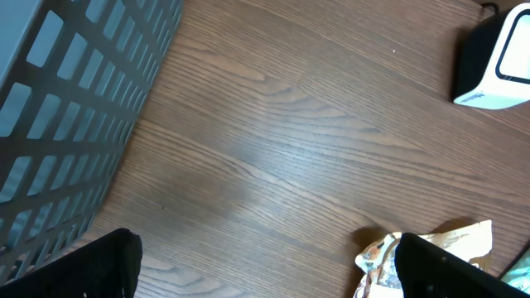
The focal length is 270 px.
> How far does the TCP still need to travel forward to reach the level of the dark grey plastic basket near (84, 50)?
0.101 m.
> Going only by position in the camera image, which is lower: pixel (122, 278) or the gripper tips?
Pixel (122, 278).
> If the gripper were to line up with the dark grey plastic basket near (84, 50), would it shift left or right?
Left.
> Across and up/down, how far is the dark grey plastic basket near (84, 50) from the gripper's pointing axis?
Left: 0.110 m and up: 0.055 m.
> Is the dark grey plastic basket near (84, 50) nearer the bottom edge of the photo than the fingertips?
No.
